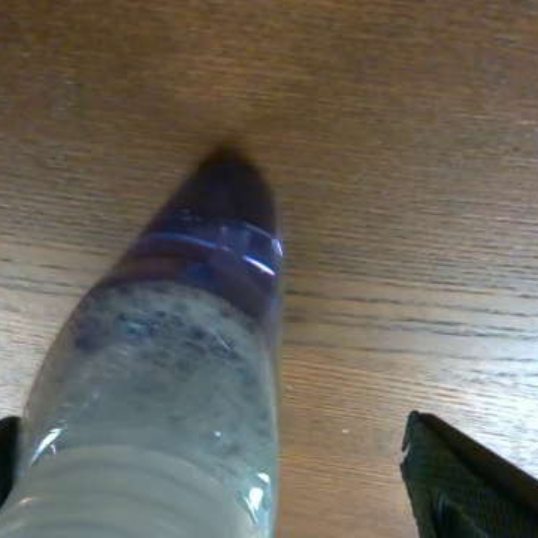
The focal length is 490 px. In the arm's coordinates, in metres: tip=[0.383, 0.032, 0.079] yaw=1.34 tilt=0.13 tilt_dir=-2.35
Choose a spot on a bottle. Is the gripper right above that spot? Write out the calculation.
Bottle: pixel (148, 449)
Where the gripper would land: (249, 270)
Error right in the image ≈ -0.009 m
Error up in the image ≈ 0.012 m (as if seen from straight overhead; perspective puts the point's pixel below the landing spot)
Image right, in the arm's axes = (cos(yaw), sin(yaw)) = (cos(1.34), sin(1.34)) = (0.229, 0.973)
Image up, in the arm's axes = (-sin(yaw), cos(yaw)) = (-0.973, 0.229)
Move = error right × image right + error up × image up = -0.009 × (0.229, 0.973) + 0.012 × (-0.973, 0.229) = (-0.014, -0.006) m
Goal = tip + move = (0.383, 0.032) + (-0.014, -0.006) = (0.369, 0.026) m
Length of the move = √((-0.014)² + (-0.006)²) = 0.015 m
Lined up (within 0.02 m)? 0.015 < 0.02, so yes
